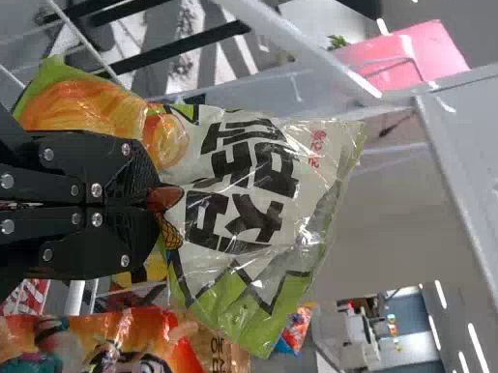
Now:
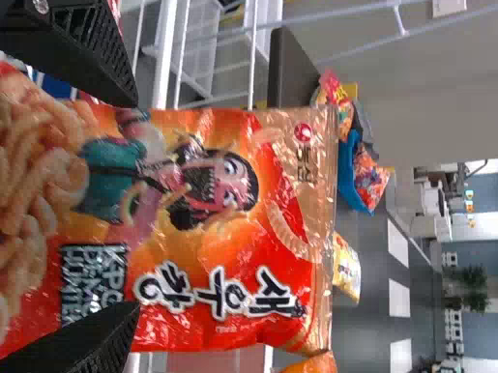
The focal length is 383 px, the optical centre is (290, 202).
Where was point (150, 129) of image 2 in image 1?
[68, 338]
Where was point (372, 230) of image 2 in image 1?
[301, 368]
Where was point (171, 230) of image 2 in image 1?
out of view
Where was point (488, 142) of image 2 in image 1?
[397, 273]
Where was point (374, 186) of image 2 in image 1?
[297, 326]
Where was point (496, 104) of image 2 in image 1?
[397, 241]
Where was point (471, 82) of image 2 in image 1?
[372, 224]
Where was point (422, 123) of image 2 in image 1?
[336, 260]
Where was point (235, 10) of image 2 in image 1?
hidden
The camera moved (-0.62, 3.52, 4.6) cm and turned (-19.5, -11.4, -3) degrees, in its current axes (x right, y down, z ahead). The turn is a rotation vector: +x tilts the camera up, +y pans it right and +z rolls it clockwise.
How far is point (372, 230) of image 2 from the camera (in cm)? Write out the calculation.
Match in image 1: (301, 368)
Lens distortion: small
Without the rotation = (301, 368) rotated by (19.5, 11.4, 3) degrees = (370, 232)
Parallax in x = 370 - 372 = -2 px, too small to triangulate
Estimated depth ≈ 501.2 cm
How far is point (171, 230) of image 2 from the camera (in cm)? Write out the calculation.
Match in image 1: out of view, so can't triangulate
Estimated depth ≈ 20.9 cm
